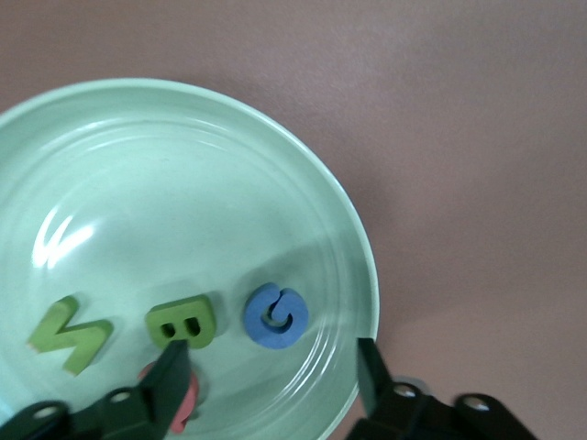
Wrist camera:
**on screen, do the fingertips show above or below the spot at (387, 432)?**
Above.

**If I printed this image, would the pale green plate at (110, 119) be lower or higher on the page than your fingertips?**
Higher.

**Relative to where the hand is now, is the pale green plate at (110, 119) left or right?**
Left.

